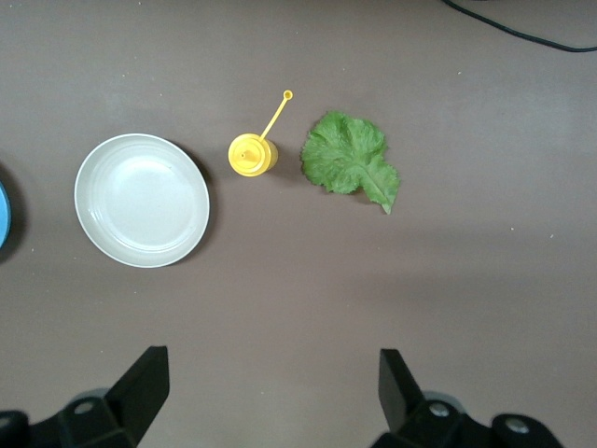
(1) How far should the hand move laterally to line up with the lettuce leaf at 345,147? Use centimetres. Reply in plain English.
Solution: Approximately 7.9 centimetres to the right.
(2) Forward gap along the approach axis between gripper tips and the lettuce leaf at 345,147? Use centimetres. Reply in plain English.
Solution: Close to 37.5 centimetres.
(3) wrist cam says up or down from the gripper axis for the lettuce leaf at 345,147? Reply in plain English.
Solution: It's up.
